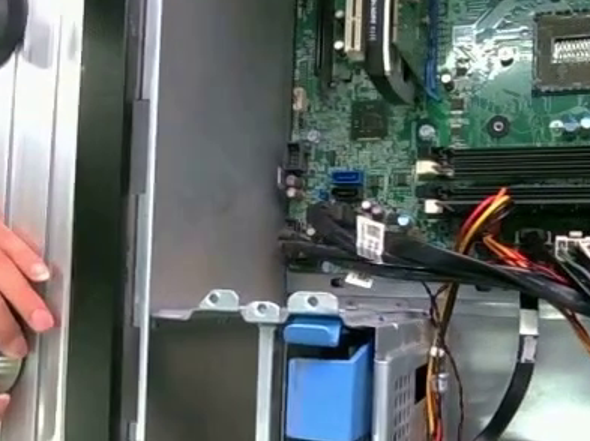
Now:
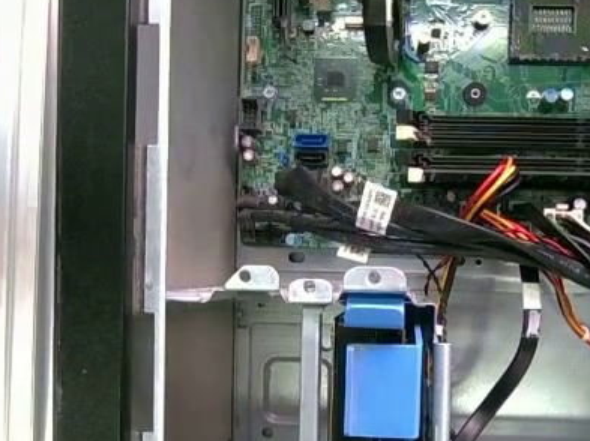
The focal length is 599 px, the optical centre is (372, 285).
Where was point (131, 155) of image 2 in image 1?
[125, 202]
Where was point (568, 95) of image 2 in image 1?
[588, 122]
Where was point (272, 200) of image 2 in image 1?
[310, 231]
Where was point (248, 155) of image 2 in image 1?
[290, 192]
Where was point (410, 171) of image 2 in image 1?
[427, 203]
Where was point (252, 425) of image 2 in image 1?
hidden
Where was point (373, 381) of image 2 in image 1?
[311, 391]
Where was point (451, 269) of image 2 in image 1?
[451, 294]
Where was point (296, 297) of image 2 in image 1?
[253, 317]
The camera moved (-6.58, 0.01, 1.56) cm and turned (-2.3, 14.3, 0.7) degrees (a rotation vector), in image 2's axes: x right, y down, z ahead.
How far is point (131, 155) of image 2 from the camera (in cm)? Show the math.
Match in image 1: (125, 202)
Lens distortion: small
Corrected for the turn = (125, 202) rotated by (2.3, -14.3, -0.7) degrees = (-79, 167)
Parallax in x = -79 - 131 = -210 px
Pixels from centre = -79 - 372 = -451 px
Depth = (focal length * move right - pixels from centre * move ahead) / parallax = (599 * (-6.58) - (-451) * 1.56) / (-210) = (-3941.42 - (-703.56)) / (-210) = -3237.86 / (-210) = 15.4 cm
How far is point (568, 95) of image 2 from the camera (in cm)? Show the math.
Match in image 1: (588, 122)
Lens distortion: small
Corrected for the turn = (588, 122) rotated by (2.3, -14.3, -0.7) degrees = (429, 104)
Parallax in x = 429 - 568 = -139 px
Pixels from centre = 429 - 372 = 57 px
Depth = (focal length * move right - pixels from centre * move ahead) / parallax = (599 * (-6.58) - 57 * 1.56) / (-139) = (-3941.42 - 88.92) / (-139) = -4030.34 / (-139) = 29.0 cm
